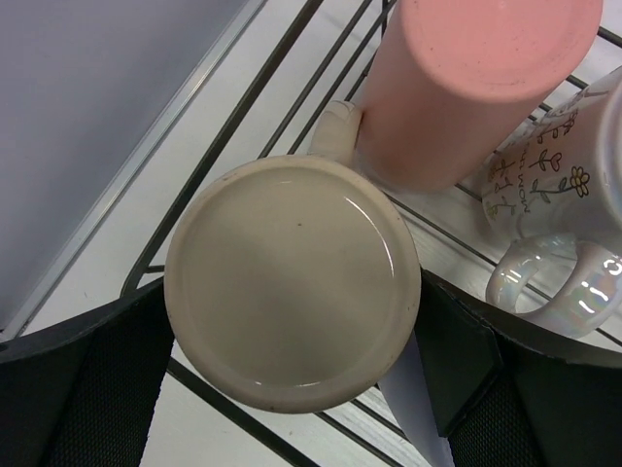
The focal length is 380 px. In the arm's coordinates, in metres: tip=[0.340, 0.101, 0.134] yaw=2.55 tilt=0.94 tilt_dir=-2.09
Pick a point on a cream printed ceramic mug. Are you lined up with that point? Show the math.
Cream printed ceramic mug: pixel (293, 276)
Spot straight below the gripper: (296, 299)
Gap right in the image ≈ 0.005 m
Gap up in the image ≈ 0.009 m
Image right, in the arm's axes = (cos(yaw), sin(yaw)) = (cos(2.55), sin(2.55)) = (-0.830, 0.558)
Image up, in the arm's axes = (-sin(yaw), cos(yaw)) = (-0.558, -0.830)
Move = gap right × image right + gap up × image up = 0.005 × (-0.830, 0.558) + 0.009 × (-0.558, -0.830) = (-0.009, -0.005) m
Goal = tip + move = (0.340, 0.101) + (-0.009, -0.005) = (0.331, 0.096) m
Distance to move = √((-0.009)² + (-0.005)²) = 0.010 m
Lined up (within 0.02 m)? 0.010 < 0.02, so yes
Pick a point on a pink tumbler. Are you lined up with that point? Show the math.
Pink tumbler: pixel (461, 72)
Spot straight below the gripper: (296, 299)
Gap right in the image ≈ 0.055 m
Gap up in the image ≈ 0.072 m
Image right, in the arm's axes = (cos(yaw), sin(yaw)) = (cos(2.55), sin(2.55)) = (-0.830, 0.558)
Image up, in the arm's axes = (-sin(yaw), cos(yaw)) = (-0.558, -0.830)
Move = gap right × image right + gap up × image up = 0.055 × (-0.830, 0.558) + 0.072 × (-0.558, -0.830) = (-0.086, -0.029) m
Goal = tip + move = (0.340, 0.101) + (-0.086, -0.029) = (0.254, 0.072) m
Distance to move = √((-0.086)² + (-0.029)²) = 0.091 m
Lined up (within 0.02 m)? 0.091 ≥ 0.02, so no
